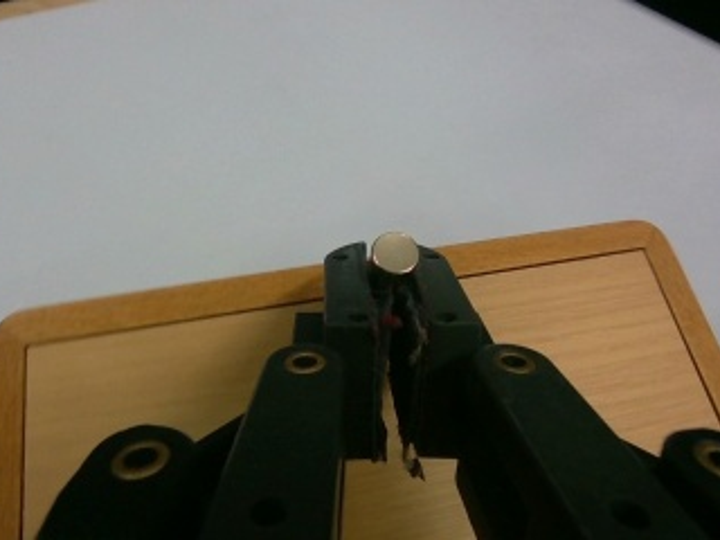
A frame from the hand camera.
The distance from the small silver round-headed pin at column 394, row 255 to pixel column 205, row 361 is 45 mm.
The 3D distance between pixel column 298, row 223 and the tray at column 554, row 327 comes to 117 mm.
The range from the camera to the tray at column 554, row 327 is 110 mm.
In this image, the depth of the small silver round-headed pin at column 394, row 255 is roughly 96 mm.
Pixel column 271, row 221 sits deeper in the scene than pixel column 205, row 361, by 98 mm.
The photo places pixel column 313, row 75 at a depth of 265 mm.
